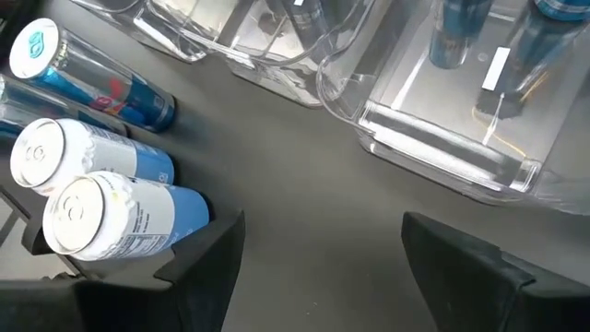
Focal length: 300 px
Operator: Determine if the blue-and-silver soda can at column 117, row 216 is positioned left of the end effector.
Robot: Yes
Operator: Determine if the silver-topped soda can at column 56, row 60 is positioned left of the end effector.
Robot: Yes
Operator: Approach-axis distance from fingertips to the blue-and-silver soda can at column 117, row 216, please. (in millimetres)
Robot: 84 millimetres
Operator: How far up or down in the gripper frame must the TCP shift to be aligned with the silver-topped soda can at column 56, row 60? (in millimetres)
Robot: 53 millimetres up
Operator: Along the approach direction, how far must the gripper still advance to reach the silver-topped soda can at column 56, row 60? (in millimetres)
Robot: 150 millimetres
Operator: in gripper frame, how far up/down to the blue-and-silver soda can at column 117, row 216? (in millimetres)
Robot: 48 millimetres down
